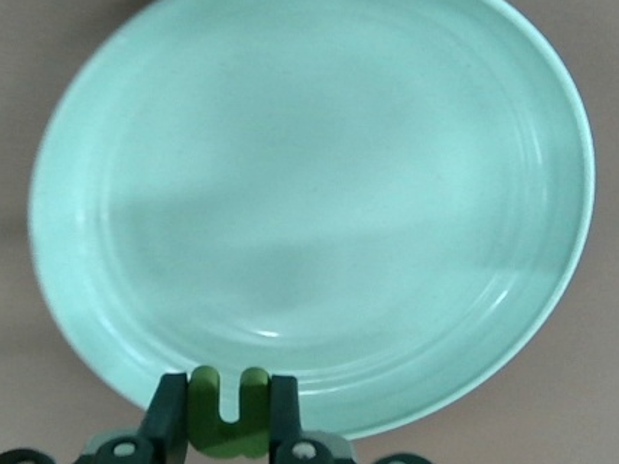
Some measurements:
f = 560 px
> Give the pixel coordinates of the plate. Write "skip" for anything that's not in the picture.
(307, 190)
